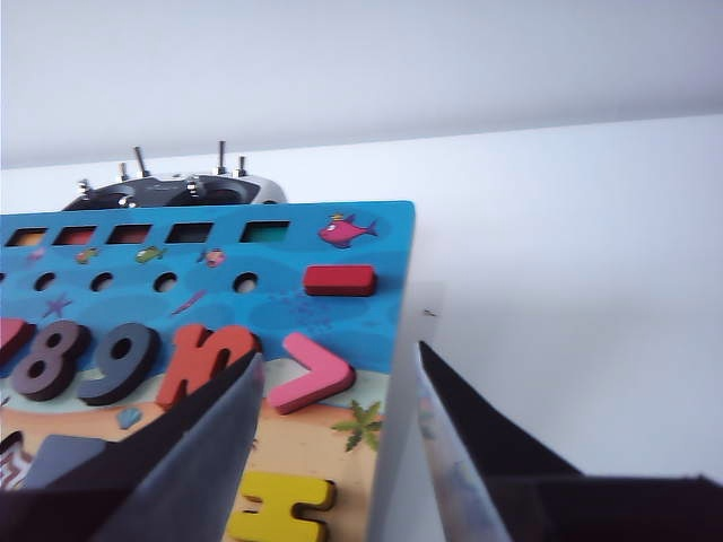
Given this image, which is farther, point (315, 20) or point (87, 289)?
point (315, 20)

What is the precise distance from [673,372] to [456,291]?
0.382 feet

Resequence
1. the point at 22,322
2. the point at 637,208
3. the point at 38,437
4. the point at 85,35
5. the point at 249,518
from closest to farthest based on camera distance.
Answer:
the point at 249,518 < the point at 38,437 < the point at 22,322 < the point at 637,208 < the point at 85,35

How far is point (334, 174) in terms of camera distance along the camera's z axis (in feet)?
1.605

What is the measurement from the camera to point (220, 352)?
218mm

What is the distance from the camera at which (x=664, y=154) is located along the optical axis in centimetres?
41.2

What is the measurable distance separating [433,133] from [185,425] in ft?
1.699

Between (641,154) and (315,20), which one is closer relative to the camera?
(641,154)

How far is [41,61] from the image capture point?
0.585 meters

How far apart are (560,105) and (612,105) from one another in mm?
48

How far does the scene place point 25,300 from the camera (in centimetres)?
27.2

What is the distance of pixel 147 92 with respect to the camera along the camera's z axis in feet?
1.922

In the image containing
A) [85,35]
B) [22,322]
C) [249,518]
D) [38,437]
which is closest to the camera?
[249,518]

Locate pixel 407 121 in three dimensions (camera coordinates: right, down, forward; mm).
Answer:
(42, -160, 555)

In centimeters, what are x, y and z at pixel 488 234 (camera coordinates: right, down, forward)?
(8.3, -2.4, 35.3)

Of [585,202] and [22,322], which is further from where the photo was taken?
[585,202]

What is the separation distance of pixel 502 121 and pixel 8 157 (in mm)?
623

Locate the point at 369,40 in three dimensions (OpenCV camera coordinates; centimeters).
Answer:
(0.2, -22.8, 51.2)

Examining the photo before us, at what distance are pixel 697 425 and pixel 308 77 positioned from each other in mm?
471

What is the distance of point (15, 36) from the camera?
22.56 inches

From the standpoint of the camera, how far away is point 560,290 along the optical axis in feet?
0.957

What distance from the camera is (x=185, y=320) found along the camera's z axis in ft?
0.789

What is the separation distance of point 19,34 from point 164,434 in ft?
2.211
